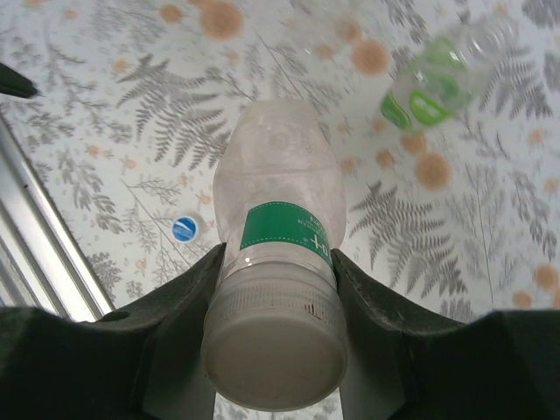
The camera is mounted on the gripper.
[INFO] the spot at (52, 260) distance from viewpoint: 0.356 m
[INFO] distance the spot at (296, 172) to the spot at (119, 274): 0.288 m
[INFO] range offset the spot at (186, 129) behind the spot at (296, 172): 0.225 m
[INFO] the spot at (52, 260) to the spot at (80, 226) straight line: 0.046 m
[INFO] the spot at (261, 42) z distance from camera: 0.383 m
